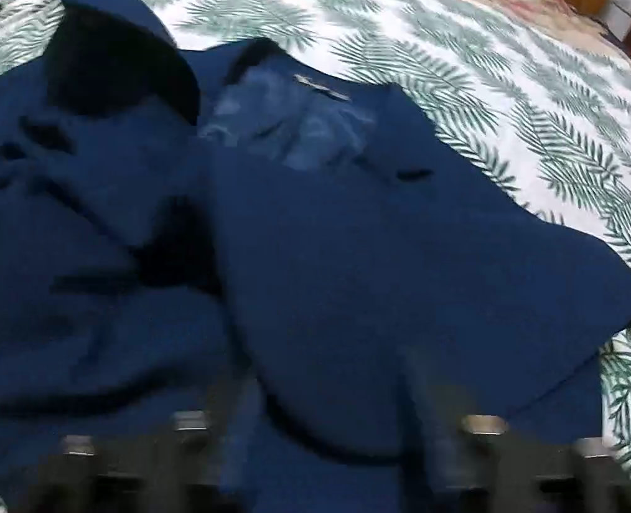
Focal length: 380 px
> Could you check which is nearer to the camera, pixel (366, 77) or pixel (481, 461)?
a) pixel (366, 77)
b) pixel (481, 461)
b)
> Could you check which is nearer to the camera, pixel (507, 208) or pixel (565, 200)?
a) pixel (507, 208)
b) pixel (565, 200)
a)
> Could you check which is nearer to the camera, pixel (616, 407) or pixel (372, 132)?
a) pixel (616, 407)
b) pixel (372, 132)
a)
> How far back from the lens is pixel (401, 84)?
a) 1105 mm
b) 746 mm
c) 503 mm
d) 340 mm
d)
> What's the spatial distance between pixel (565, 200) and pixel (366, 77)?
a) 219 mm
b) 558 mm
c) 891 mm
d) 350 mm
a)
